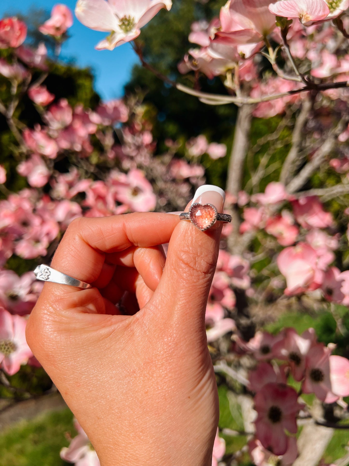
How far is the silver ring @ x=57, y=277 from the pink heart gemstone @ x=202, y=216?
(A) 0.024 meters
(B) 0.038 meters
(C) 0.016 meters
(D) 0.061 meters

D

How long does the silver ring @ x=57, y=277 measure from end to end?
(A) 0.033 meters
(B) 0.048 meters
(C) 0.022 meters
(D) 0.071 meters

C

